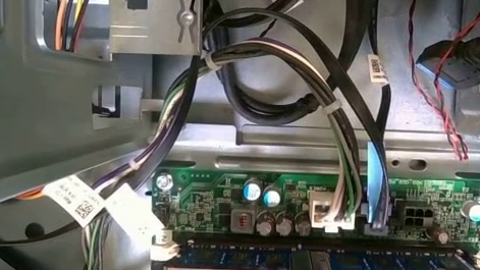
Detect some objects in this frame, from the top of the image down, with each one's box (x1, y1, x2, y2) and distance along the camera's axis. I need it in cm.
black cable: [206, 8, 389, 228], 15.6 cm
white cable label: [368, 54, 389, 85], 18.2 cm
white cable label: [43, 175, 105, 227], 16.5 cm
white cable label: [105, 183, 164, 244], 16.8 cm

